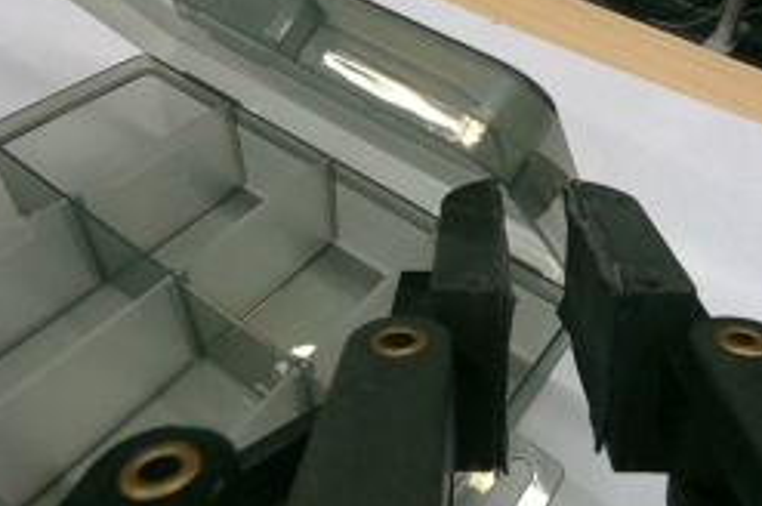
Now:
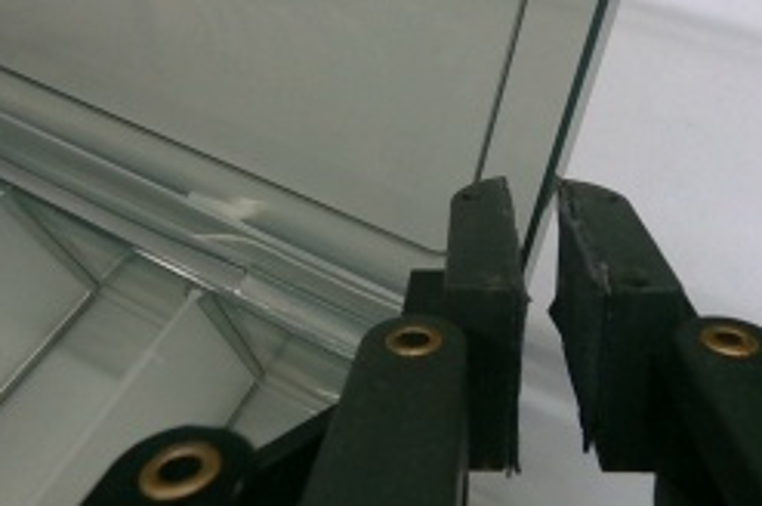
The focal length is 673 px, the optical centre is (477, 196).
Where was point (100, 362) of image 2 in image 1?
[331, 278]
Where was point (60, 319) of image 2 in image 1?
[310, 247]
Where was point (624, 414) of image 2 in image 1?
on the gripper
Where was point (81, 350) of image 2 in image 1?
[319, 269]
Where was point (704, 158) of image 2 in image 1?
[718, 229]
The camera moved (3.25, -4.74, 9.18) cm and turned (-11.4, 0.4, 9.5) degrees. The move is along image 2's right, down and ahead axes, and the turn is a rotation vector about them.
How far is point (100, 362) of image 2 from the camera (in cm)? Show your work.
Same point in image 1: (331, 278)
Lens distortion: small
Without the rotation = (331, 278) rotated by (11.4, -0.4, -9.5) degrees = (332, 167)
Shift in x = 332 − 100 = 232 px
Pixels from centre = 332 − 477 = -145 px
Depth = (focal length × move right − pixels from centre × move ahead) / shift = (673 × 3.25 − (-145) × 9.18) / 232 = (2187.25 − (-1331.1)) / 232 = 3518.35 / 232 = 15.2 cm
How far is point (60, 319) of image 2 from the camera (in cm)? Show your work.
Same point in image 1: (310, 247)
Lens distortion: small
Without the rotation = (310, 247) rotated by (11.4, -0.4, -9.5) degrees = (305, 141)
Shift in x = 305 − 60 = 245 px
Pixels from centre = 305 − 477 = -172 px
Depth = (focal length × move right − pixels from centre × move ahead) / shift = (673 × 3.25 − (-172) × 9.18) / 245 = (2187.25 − (-1578.96)) / 245 = 3766.21 / 245 = 15.4 cm
